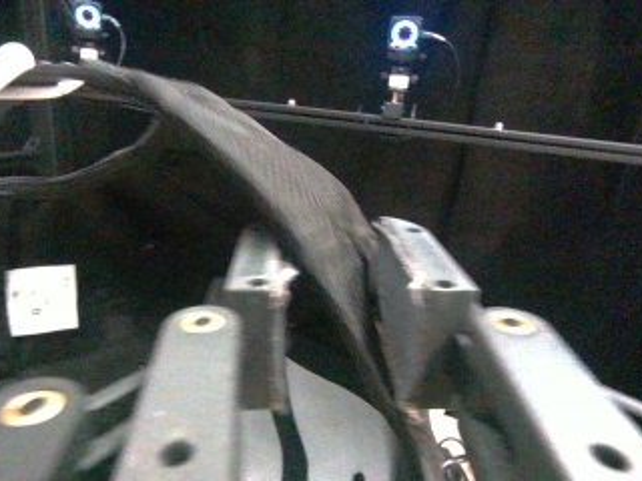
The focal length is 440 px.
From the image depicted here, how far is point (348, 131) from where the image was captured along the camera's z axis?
117.4 centimetres

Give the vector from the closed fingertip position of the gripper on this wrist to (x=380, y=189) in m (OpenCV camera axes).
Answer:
(0.158, -0.148, 1.100)

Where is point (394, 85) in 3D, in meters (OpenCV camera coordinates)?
(0.176, -0.380, 1.078)

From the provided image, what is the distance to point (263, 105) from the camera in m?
1.135

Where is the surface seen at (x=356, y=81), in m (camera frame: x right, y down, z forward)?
(0.088, -0.413, 1.135)

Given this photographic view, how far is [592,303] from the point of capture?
3.906 feet

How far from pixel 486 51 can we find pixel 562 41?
0.535 ft

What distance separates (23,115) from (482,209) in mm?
1344

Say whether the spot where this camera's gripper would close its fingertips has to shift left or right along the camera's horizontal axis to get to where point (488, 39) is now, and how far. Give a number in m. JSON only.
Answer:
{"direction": "right", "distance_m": 0.395}

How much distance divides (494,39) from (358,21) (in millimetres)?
329

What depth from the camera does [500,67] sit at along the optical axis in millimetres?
1073

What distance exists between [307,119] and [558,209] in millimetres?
675

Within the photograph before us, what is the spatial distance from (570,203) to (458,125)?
0.351m

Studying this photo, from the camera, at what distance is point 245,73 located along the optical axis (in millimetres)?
1199

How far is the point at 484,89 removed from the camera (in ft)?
3.580

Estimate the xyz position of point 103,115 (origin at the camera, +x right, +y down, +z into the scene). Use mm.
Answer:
(-665, -383, 1281)

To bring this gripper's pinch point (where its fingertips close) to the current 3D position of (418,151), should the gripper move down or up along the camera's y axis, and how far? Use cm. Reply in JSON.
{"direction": "up", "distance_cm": 24.1}

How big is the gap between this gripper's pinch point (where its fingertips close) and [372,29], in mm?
1124

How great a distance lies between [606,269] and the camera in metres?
1.159

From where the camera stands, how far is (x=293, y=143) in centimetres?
121.6

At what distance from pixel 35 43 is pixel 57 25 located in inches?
3.17

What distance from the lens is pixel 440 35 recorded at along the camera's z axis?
107.0 cm
